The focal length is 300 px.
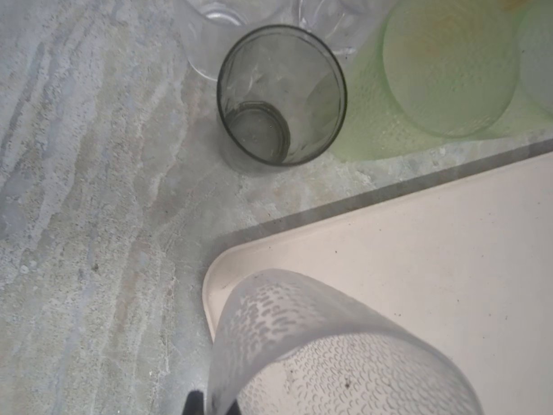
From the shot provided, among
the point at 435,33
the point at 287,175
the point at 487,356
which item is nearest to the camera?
the point at 435,33

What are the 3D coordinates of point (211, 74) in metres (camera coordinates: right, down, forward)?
(-0.054, -0.099, 0.246)

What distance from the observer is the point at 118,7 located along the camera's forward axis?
0.231 metres

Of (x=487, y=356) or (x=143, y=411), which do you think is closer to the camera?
(x=143, y=411)

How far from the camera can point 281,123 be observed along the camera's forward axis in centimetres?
25.4

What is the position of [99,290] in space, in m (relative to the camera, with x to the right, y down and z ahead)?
(-0.135, 0.059, 0.206)

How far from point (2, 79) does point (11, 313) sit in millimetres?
165

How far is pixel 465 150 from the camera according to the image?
0.304 m

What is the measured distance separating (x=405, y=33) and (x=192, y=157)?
0.491 ft

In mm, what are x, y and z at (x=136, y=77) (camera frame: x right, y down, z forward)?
(-111, -95, 230)

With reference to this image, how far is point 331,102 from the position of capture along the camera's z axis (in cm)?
19.6

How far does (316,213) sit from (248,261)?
0.069 meters

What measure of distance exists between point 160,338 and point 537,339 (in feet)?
1.056

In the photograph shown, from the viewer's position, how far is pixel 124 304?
21.1 cm

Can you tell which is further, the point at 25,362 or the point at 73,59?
the point at 73,59

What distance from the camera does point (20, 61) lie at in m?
0.206

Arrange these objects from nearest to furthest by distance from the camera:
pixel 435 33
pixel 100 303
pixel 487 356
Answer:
pixel 435 33, pixel 100 303, pixel 487 356

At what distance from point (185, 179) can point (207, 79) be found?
0.078 m

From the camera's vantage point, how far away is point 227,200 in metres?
0.241

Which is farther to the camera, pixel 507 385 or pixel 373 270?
pixel 507 385

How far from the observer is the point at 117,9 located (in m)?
0.230

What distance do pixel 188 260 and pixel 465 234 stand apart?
235 mm

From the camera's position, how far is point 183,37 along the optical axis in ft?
0.791
